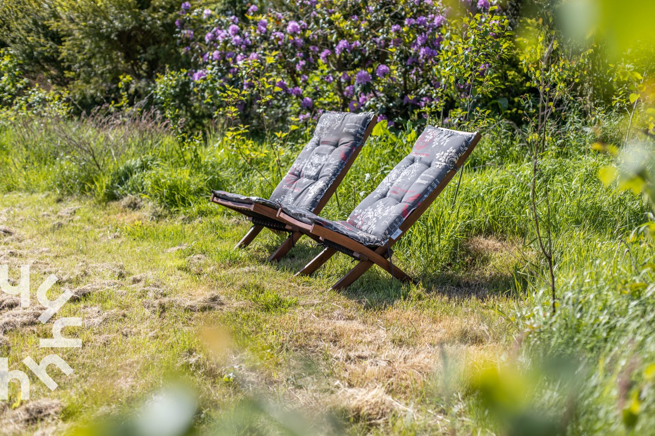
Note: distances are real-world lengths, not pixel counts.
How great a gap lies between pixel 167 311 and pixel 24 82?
8.14 m

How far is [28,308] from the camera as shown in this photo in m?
3.25

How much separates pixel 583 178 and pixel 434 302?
6.45ft

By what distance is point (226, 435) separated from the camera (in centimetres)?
80

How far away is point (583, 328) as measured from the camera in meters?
2.11

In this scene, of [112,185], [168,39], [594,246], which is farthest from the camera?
[168,39]

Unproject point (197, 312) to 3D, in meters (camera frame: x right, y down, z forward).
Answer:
(-0.77, 0.56, 3.27)

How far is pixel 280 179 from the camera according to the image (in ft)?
18.1

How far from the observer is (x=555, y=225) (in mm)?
3949

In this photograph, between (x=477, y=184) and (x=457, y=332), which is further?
(x=477, y=184)

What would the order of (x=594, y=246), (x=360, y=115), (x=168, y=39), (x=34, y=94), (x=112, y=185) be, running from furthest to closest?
1. (x=168, y=39)
2. (x=34, y=94)
3. (x=112, y=185)
4. (x=360, y=115)
5. (x=594, y=246)

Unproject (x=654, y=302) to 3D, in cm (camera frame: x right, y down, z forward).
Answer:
(119, 31, 200)

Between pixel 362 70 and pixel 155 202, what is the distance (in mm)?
2754

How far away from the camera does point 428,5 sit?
6.27 meters

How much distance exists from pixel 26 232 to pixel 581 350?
4.71m

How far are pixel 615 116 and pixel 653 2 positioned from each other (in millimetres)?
5598

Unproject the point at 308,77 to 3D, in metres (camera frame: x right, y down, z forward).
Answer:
(-0.24, -1.83, 7.19)

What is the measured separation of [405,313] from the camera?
3.24 meters

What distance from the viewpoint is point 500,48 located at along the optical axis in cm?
442

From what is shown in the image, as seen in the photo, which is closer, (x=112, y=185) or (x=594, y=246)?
(x=594, y=246)

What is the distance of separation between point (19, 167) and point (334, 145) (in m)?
4.67

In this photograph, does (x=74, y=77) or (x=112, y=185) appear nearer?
(x=112, y=185)

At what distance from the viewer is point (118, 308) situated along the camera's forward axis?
3.32 m
